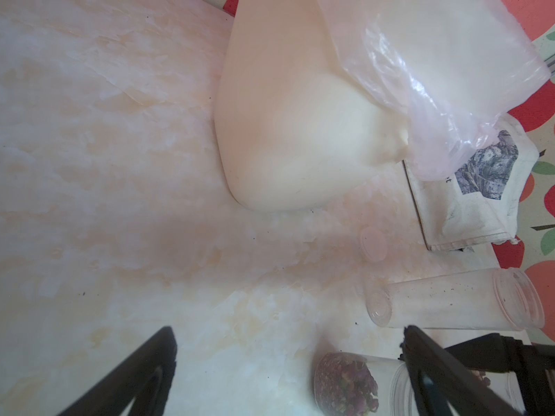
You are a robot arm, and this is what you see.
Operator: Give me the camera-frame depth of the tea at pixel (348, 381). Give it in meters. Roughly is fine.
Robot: about 0.21 meters
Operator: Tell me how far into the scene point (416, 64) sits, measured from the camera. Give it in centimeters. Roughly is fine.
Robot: about 10 centimeters
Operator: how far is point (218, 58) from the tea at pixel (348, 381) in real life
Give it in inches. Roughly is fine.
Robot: about 18 inches
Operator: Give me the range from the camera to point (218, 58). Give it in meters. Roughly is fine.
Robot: about 0.39 meters
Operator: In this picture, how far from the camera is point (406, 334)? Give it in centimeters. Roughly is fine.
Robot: about 9 centimeters
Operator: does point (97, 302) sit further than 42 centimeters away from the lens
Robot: no
